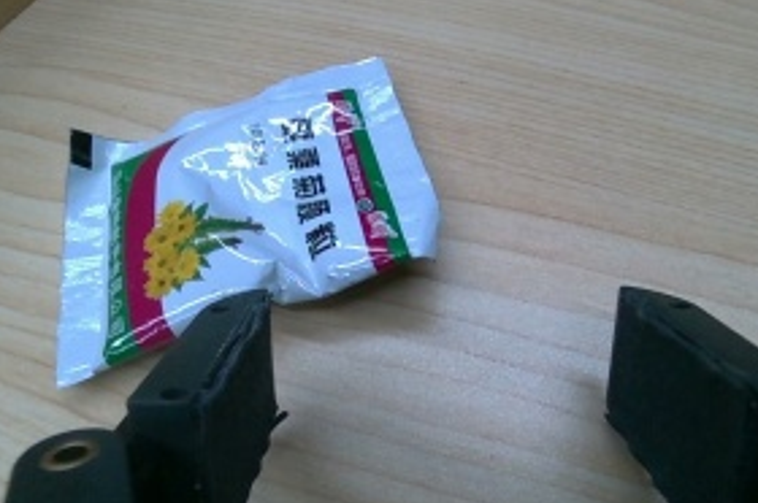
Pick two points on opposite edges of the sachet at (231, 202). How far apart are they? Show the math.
Actual size ≈ 8.1 cm
Edge pixels: (63, 261), (414, 139)
Size in the image = sqrt((414 - 63)^2 + (261 - 139)^2) = 372 px
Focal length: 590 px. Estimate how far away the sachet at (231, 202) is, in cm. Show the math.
Depth = focal length * actual size / size in the image = 590 * 8.1 / 372 = 12.8 cm
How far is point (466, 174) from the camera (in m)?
0.139
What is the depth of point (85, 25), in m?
0.184
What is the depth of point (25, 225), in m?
0.140
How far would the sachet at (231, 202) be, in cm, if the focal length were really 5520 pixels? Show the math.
Depth = focal length * actual size / size in the image = 5520 * 8.1 / 372 = 120.2 cm
